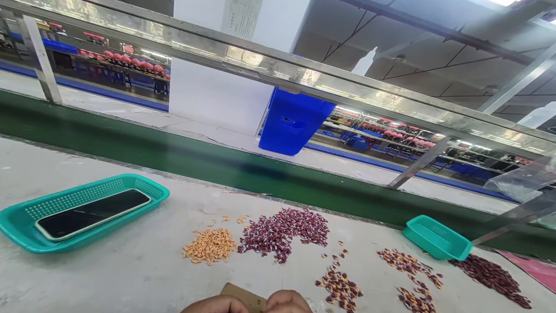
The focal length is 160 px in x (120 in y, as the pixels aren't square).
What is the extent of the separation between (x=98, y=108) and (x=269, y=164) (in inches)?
41.66

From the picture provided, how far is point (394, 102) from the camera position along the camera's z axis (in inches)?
16.25

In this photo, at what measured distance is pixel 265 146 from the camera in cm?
102.0

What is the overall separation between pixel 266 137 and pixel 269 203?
0.584 m

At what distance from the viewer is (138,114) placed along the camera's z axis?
92.6 cm

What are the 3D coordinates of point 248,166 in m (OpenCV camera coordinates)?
(-0.144, 0.064, 0.764)

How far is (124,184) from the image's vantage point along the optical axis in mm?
382

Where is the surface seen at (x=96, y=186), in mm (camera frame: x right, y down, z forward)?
(-422, 92, 335)

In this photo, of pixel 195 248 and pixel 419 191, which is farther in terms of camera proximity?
pixel 419 191

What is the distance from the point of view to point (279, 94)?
31.92 inches

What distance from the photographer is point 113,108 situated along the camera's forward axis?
928 millimetres

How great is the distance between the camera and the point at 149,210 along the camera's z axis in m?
0.357

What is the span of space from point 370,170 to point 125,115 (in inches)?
66.79

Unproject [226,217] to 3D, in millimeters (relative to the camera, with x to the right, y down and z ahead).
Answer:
(-137, 214, 407)

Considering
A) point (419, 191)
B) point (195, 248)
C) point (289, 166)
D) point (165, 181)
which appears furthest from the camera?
point (419, 191)

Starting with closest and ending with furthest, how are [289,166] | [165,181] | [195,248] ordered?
[195,248] → [165,181] → [289,166]

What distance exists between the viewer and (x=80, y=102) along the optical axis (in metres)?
0.843

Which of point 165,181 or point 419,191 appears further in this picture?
point 419,191

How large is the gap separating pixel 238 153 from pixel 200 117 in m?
0.639

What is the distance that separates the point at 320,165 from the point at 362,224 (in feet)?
1.757

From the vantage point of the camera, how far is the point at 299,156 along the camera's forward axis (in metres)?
1.100

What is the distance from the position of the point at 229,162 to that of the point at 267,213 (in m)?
0.389
